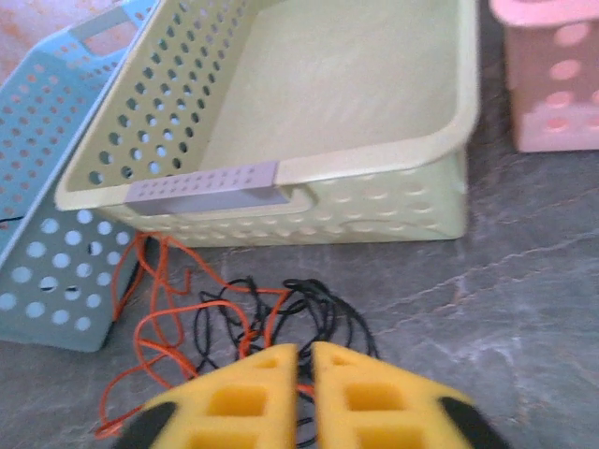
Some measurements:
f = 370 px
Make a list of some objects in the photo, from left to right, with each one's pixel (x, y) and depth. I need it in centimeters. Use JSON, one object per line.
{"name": "blue plastic basket", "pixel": [56, 267], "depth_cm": 21.0}
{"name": "orange cable", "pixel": [148, 353], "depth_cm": 22.3}
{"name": "beige plastic basket", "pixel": [227, 123], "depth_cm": 29.8}
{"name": "black cable", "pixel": [329, 315], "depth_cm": 18.2}
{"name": "pink plastic basket", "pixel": [552, 46], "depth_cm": 12.1}

